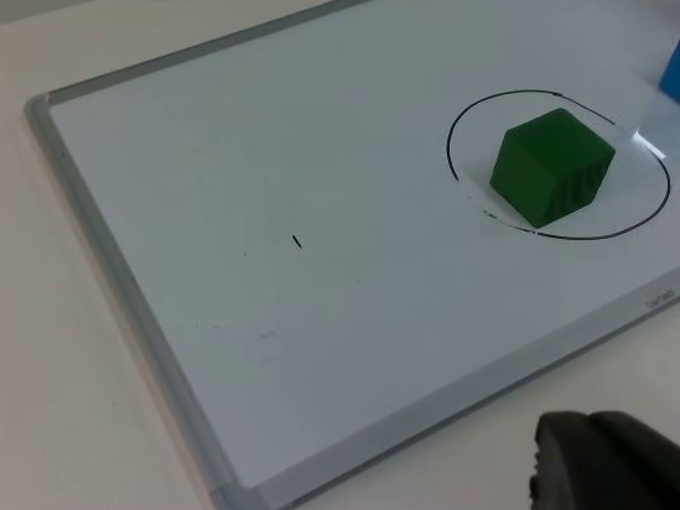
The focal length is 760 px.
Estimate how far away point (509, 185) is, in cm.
51.2
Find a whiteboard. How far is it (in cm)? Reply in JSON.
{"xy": [328, 293], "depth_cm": 47.9}
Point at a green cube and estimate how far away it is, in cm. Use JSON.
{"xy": [551, 165], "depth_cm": 47.6}
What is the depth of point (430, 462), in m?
0.406
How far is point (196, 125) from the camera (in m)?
0.589
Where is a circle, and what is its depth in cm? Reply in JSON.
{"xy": [650, 201], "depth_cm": 52.2}
